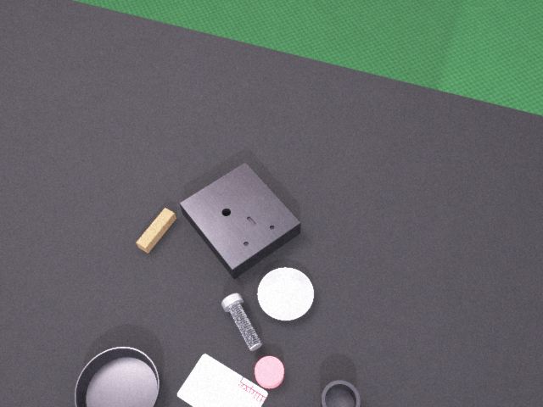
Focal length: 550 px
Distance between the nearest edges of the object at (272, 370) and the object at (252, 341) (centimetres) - 1.4 centimeters
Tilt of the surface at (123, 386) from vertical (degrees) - 90 deg
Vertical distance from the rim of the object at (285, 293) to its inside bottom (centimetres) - 0.9 centimeters
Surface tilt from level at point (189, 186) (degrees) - 0 deg
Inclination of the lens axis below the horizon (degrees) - 59 deg
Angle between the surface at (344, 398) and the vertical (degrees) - 90 deg
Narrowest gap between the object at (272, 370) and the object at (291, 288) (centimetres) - 4.4 centimeters
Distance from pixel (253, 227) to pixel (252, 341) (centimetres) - 14.0 centimeters
